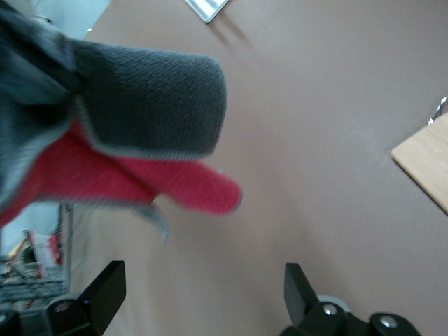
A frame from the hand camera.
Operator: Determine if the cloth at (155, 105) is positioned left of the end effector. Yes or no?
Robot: Yes
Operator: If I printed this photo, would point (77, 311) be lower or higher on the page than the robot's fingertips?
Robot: In the photo, point (77, 311) appears lower than the robot's fingertips.
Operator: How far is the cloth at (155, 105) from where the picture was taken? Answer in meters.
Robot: 0.132m from the camera.
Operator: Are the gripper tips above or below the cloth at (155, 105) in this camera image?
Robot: The gripper tips appear below the cloth at (155, 105) in the camera image.
